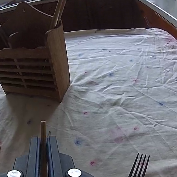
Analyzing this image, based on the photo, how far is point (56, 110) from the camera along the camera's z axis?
0.304 m

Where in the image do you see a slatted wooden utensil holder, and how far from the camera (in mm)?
(35, 71), 286 mm

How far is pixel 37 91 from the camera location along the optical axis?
0.320m

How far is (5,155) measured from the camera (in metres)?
0.228

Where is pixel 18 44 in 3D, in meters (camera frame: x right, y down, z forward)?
(-0.121, -0.080, 0.274)

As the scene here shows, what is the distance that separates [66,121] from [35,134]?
2.27 inches

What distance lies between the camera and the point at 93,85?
13.90 inches

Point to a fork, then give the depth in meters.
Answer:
(138, 170), 0.208 meters

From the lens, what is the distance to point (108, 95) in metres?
0.328

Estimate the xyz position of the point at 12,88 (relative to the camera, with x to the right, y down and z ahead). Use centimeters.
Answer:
(-16.0, -0.1, 33.3)

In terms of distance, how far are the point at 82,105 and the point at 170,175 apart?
199 mm

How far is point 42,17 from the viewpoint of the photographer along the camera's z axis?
0.282 m

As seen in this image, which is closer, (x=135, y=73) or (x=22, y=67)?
(x=22, y=67)

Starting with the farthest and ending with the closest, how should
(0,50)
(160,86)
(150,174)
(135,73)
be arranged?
(135,73)
(160,86)
(0,50)
(150,174)

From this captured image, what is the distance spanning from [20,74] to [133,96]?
223mm

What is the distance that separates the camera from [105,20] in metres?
1.241

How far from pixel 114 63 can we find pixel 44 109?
208 millimetres

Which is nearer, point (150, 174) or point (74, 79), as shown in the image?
point (150, 174)

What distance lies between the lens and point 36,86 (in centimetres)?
31.6
